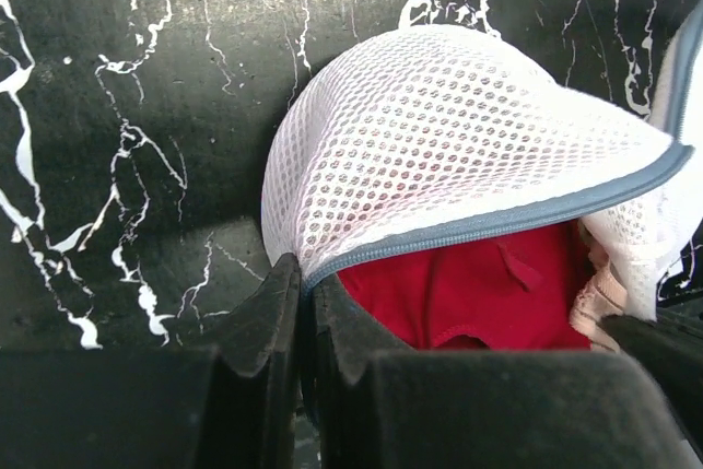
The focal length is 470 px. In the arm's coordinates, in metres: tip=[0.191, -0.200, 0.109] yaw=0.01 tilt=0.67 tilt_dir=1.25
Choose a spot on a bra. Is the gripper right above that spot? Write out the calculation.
Bra: pixel (480, 290)
Spot straight below the gripper: (260, 200)
Gap right in the image ≈ 0.087 m
Gap up in the image ≈ -0.030 m
Image right, in the arm's axes = (cos(yaw), sin(yaw)) = (cos(0.01), sin(0.01)) = (1.000, 0.010)
Image up, in the arm's axes = (-sin(yaw), cos(yaw)) = (-0.010, 1.000)
Move = gap right × image right + gap up × image up = 0.087 × (1.000, 0.010) + (-0.030) × (-0.010, 1.000) = (0.087, -0.029) m
Goal = tip + move = (0.191, -0.200) + (0.087, -0.029) = (0.278, -0.229) m
Distance to move = √(0.087² + (-0.029)²) = 0.092 m
Lined up (within 0.02 m)? 0.092 ≥ 0.02, so no
